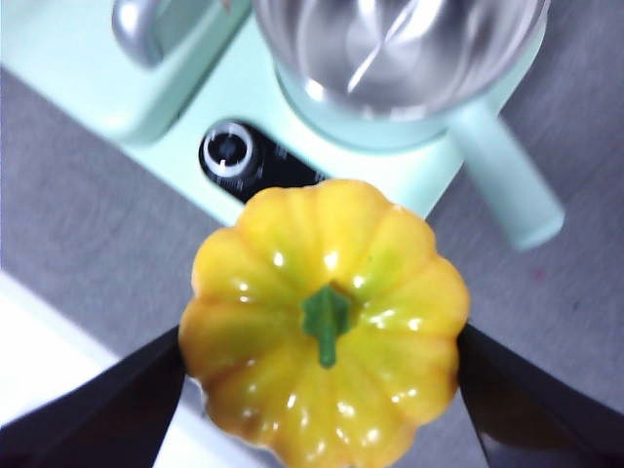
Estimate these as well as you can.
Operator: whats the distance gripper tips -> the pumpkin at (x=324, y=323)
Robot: about 1.0 in
